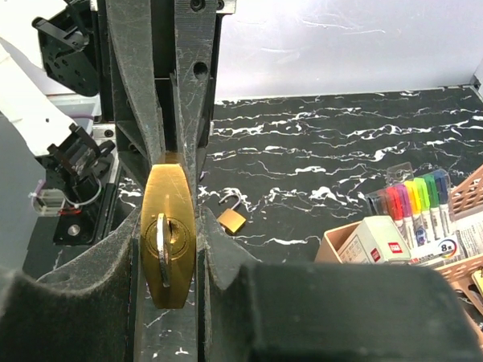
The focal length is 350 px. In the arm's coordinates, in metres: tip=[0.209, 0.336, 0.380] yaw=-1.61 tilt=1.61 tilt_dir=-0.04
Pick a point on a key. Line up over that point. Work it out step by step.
Key: pixel (164, 253)
Where the gripper would land: below the image
Offset right in the image ≈ 0.004 m
Offset up in the image ≈ -0.039 m (measured parallel to the ground, though from here the point appears above the landing spot)
Image right, in the arm's axes = (cos(yaw), sin(yaw)) = (cos(-1.61), sin(-1.61)) = (-0.039, -0.999)
Image up, in the arm's axes = (-sin(yaw), cos(yaw)) = (0.999, -0.039)
Move = offset right * image right + offset up * image up = 0.004 * (-0.039, -0.999) + (-0.039) * (0.999, -0.039) = (-0.039, -0.002) m
Goal = tip + move = (0.209, 0.336) + (-0.039, -0.002) = (0.170, 0.334) m
Distance to move = sqrt((-0.039)^2 + (-0.002)^2) = 0.039 m
Lined up before the move (within 0.02 m)? 0.039 >= 0.02, so no
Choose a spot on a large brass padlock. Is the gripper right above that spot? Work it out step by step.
Large brass padlock: pixel (168, 217)
Where the gripper would land: below the image
Offset right in the image ≈ 0.004 m
Offset up in the image ≈ -0.029 m (measured parallel to the ground, though from here the point appears above the landing spot)
Image right, in the arm's axes = (cos(yaw), sin(yaw)) = (cos(-1.61), sin(-1.61)) = (-0.039, -0.999)
Image up, in the arm's axes = (-sin(yaw), cos(yaw)) = (0.999, -0.039)
Move = offset right * image right + offset up * image up = 0.004 * (-0.039, -0.999) + (-0.029) * (0.999, -0.039) = (-0.029, -0.003) m
Goal = tip + move = (0.209, 0.336) + (-0.029, -0.003) = (0.180, 0.333) m
Distance to move = sqrt((-0.029)^2 + (-0.003)^2) = 0.029 m
Lined up (within 0.02 m)? 0.029 >= 0.02, so no
